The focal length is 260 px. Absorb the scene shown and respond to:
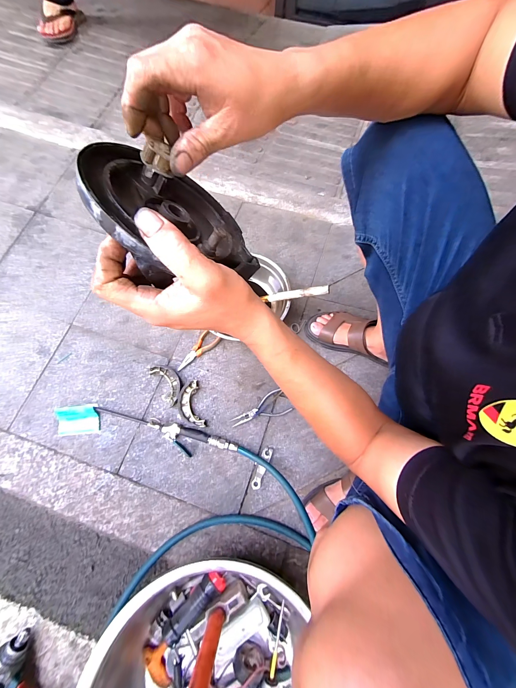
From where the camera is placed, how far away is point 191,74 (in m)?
0.19

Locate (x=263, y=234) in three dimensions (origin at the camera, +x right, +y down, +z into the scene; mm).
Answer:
(16, -344, 823)

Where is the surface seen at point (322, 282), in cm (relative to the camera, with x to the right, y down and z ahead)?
(18.9, -18.1, 76.9)

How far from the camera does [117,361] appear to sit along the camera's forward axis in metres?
0.70

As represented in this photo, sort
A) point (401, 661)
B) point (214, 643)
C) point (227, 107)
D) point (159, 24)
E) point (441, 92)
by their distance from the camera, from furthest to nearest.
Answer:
point (159, 24) > point (214, 643) > point (441, 92) > point (227, 107) > point (401, 661)

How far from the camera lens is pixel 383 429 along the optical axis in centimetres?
30.3

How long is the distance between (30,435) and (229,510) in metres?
0.52

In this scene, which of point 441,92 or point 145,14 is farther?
point 145,14

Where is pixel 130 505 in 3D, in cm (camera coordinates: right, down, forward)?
(-29.2, 36.9, 59.8)

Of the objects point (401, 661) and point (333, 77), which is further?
point (333, 77)

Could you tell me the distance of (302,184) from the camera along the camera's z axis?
0.87 metres

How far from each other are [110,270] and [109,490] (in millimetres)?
620

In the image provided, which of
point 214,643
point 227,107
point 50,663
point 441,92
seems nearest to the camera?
point 227,107

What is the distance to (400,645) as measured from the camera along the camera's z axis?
0.564 ft

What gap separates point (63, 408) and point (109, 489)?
23.4 cm

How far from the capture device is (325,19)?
4.044ft

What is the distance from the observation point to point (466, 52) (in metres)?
0.25

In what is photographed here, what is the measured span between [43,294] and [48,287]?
0.03 meters

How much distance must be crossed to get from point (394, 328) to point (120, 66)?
4.639 ft

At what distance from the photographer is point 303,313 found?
74.5 centimetres

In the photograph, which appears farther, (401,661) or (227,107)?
(227,107)

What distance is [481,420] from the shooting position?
0.593 feet

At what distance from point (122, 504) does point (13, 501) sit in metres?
0.25
